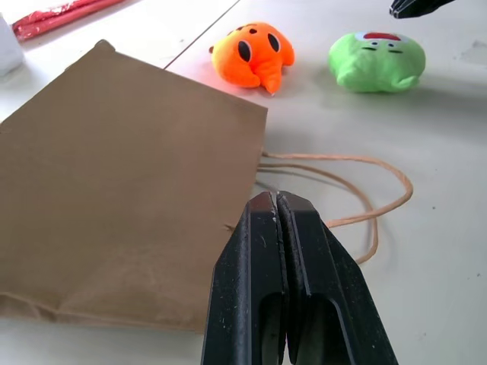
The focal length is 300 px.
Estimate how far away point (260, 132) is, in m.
0.25
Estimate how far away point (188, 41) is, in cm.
41.4
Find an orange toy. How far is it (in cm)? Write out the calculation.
Pixel: (249, 57)
Edges: (235, 84), (268, 25)
Span in pixels = sqrt((268 - 235)^2 + (84 - 25)^2) = 68 px
Physical span: about 7.5 cm
Distance from the camera = focal length * physical span / span in pixels = 300 * 7.5 / 68 = 33.1 cm
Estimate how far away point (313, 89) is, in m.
0.33
